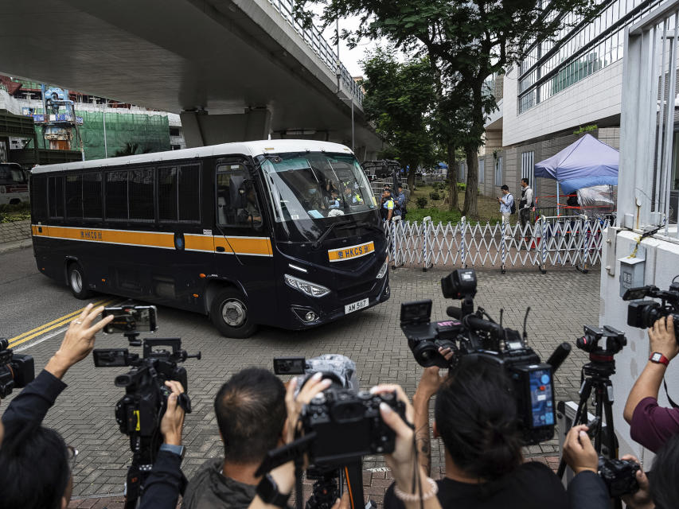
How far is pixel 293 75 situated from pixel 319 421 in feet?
63.7

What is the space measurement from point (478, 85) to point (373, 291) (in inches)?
533

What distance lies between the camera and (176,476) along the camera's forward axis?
2111 mm

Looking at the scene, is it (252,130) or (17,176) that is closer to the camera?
(252,130)

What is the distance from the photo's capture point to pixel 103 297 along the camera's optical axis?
11.7m

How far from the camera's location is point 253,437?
203 cm

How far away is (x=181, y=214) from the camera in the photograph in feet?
28.1

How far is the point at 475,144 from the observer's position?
1955 centimetres

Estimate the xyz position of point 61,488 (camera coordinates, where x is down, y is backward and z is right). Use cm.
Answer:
(79, -184, -94)

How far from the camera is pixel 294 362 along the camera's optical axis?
7.95 ft

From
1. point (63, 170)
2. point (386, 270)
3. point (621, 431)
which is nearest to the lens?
point (621, 431)

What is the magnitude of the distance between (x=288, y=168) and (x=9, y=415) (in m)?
5.87

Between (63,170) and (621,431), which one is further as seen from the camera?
(63,170)

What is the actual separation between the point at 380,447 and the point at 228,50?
1551 cm

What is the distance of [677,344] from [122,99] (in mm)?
26241

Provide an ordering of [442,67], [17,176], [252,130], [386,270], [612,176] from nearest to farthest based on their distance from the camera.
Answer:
[386,270] < [612,176] < [442,67] < [252,130] < [17,176]

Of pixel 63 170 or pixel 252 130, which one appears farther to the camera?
pixel 252 130

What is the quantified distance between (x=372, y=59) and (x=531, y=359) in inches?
1377

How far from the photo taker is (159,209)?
8923 millimetres

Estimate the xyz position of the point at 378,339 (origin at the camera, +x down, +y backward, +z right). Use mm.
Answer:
(1251, -8003, 577)

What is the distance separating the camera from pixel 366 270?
8059 mm

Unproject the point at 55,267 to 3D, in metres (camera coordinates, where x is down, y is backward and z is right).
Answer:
(0.29, -11.91, -6.21)

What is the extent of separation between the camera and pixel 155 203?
8.99m
